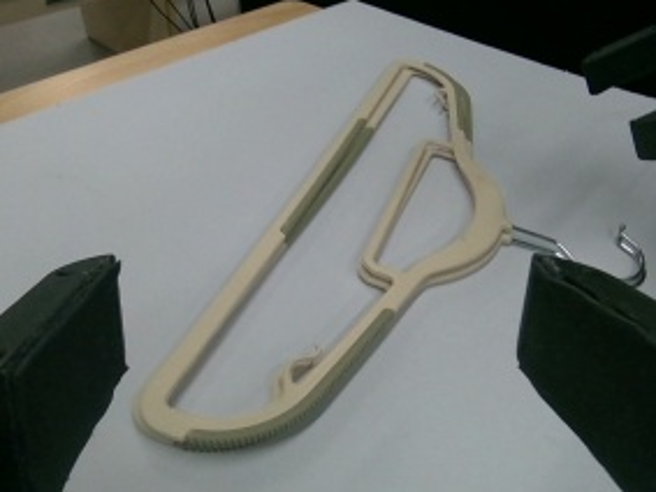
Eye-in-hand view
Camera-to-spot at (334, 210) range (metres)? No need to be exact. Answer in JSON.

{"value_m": 0.34}

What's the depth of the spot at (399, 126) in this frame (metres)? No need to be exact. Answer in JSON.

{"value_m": 0.42}

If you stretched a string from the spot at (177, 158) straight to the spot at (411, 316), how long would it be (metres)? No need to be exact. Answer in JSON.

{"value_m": 0.21}

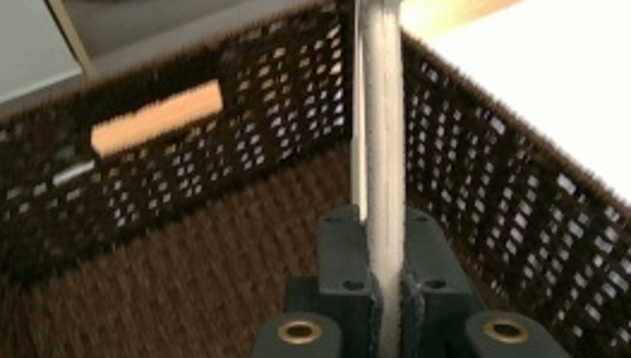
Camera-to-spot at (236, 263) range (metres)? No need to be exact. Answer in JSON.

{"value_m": 0.33}

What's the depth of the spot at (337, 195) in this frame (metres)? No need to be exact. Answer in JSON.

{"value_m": 0.36}

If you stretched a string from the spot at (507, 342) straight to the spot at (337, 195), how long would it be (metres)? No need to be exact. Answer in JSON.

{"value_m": 0.30}

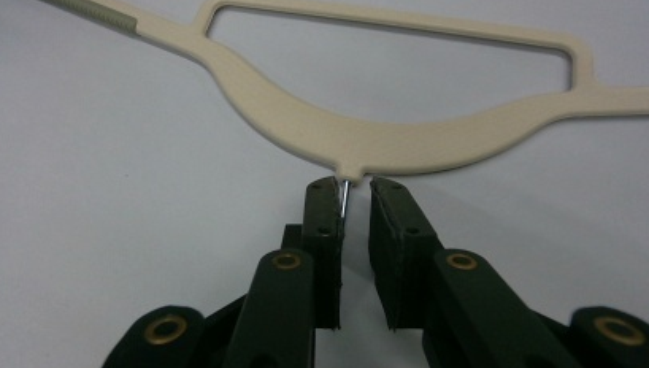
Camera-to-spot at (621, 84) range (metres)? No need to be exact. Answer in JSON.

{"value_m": 0.12}

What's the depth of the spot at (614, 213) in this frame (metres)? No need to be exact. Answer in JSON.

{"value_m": 0.11}

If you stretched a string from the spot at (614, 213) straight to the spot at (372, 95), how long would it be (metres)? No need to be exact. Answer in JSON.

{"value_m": 0.09}

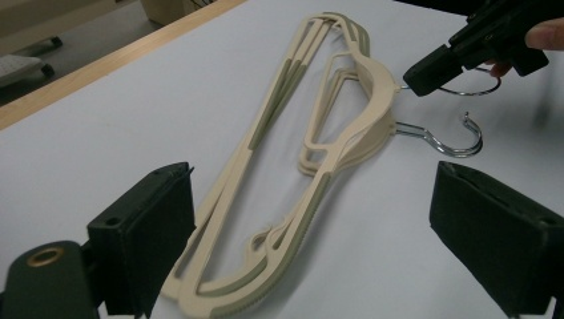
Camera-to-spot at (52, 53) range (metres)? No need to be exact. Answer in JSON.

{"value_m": 1.69}

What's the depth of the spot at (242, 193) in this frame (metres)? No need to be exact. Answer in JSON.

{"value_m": 0.25}

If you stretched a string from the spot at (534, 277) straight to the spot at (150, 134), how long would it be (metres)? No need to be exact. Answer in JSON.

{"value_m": 0.31}

